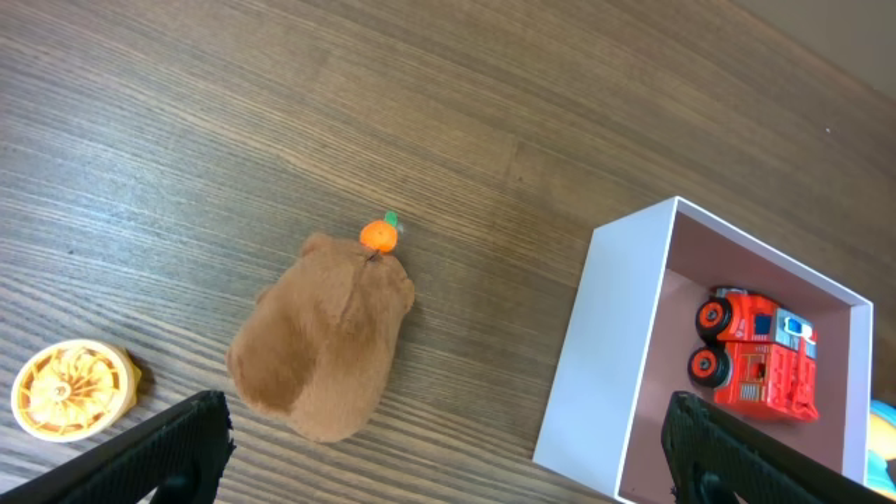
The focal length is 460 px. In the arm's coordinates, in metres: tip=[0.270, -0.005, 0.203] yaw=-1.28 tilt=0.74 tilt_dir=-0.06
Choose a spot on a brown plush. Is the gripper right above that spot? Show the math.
Brown plush: at (312, 349)
Going straight down, the gripper lands at: (360, 381)
Error right in the image ≈ -0.025 m
Error up in the image ≈ 0.015 m
Image right, in the arm's axes = (cos(yaw), sin(yaw)) = (cos(-1.28), sin(-1.28)) = (0.287, -0.958)
Image up, in the arm's axes = (-sin(yaw), cos(yaw)) = (0.958, 0.287)
Move = error right · image right + error up · image up = -0.025 · (0.287, -0.958) + 0.015 · (0.958, 0.287) = (0.007, 0.028) m
Target = tip + move = (0.270, -0.005) + (0.007, 0.028) = (0.277, 0.023) m
Distance to move = √(0.007² + 0.028²) = 0.029 m
Lined up (within 0.02 m)? 0.029 ≥ 0.02, so no
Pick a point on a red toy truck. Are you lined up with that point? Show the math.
Red toy truck: at (753, 363)
Going straight down, the gripper lands at: (360, 381)
Error right in the image ≈ 0.292 m
Error up in the image ≈ 0.010 m
Image right, in the arm's axes = (cos(yaw), sin(yaw)) = (cos(-1.28), sin(-1.28)) = (0.287, -0.958)
Image up, in the arm's axes = (-sin(yaw), cos(yaw)) = (0.958, 0.287)
Move = error right · image right + error up · image up = 0.292 · (0.287, -0.958) + 0.010 · (0.958, 0.287) = (0.093, -0.277) m
Target = tip + move = (0.270, -0.005) + (0.093, -0.277) = (0.363, -0.282) m
Distance to move = √(0.093² + (-0.277)²) = 0.292 m
Lined up (within 0.02 m)? 0.292 ≥ 0.02, so no
